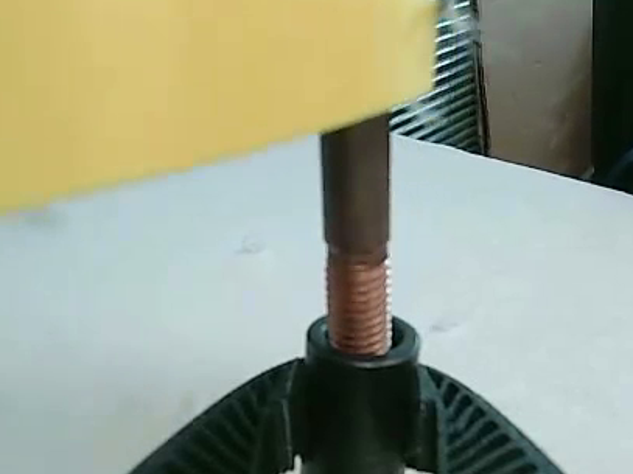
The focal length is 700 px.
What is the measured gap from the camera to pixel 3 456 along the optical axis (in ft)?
1.055

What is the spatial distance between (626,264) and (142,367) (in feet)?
0.961

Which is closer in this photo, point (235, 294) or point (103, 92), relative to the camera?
point (103, 92)

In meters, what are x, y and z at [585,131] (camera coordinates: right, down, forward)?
(0.821, -0.324, 2.098)

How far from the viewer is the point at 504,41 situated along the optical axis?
1.632 meters

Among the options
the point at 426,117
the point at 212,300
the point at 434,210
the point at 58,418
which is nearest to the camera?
the point at 58,418

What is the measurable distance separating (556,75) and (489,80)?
0.347 meters

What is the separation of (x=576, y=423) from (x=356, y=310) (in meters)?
0.221

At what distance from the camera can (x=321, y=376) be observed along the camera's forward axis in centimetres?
12.7

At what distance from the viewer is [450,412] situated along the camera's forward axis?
116 mm

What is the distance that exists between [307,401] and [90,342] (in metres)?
0.288

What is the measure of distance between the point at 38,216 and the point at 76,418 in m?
0.255

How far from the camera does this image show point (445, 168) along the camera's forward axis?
22.81 inches

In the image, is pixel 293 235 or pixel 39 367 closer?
pixel 39 367

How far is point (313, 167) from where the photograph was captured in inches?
23.56

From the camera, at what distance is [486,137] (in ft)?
5.536

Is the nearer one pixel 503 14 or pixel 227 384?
pixel 227 384

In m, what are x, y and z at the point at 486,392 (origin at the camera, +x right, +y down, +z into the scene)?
(0.081, 0.074, 0.326)

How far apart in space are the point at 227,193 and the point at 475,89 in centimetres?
117.0

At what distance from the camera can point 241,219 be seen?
514mm

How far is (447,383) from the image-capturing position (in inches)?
4.97

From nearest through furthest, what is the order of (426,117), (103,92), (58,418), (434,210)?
1. (103,92)
2. (58,418)
3. (434,210)
4. (426,117)

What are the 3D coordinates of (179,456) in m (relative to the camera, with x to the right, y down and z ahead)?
(-0.020, 0.033, 0.106)
